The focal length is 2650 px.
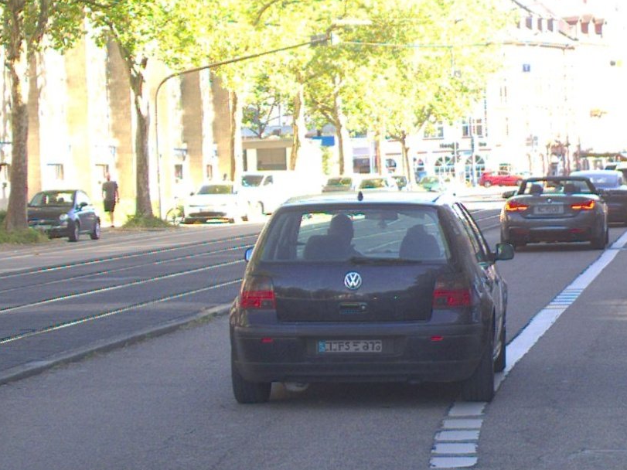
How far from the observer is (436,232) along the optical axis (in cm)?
1643

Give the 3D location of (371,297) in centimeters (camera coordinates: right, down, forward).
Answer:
(36, 38, 1618)

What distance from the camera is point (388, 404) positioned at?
55.3 feet

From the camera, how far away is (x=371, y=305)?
53.1ft

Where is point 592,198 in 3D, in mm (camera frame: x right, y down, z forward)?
(4840, -633, 45759)

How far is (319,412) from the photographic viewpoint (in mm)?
16313

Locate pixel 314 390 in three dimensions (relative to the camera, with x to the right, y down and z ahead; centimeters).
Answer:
(0, 96, 1651)

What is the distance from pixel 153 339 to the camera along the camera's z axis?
23292mm

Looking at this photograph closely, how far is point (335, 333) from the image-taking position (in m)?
16.1

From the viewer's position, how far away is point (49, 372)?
1964 centimetres

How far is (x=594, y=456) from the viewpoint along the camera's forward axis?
13779 mm

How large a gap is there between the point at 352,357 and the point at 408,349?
431 mm

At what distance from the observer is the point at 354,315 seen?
16.2 metres
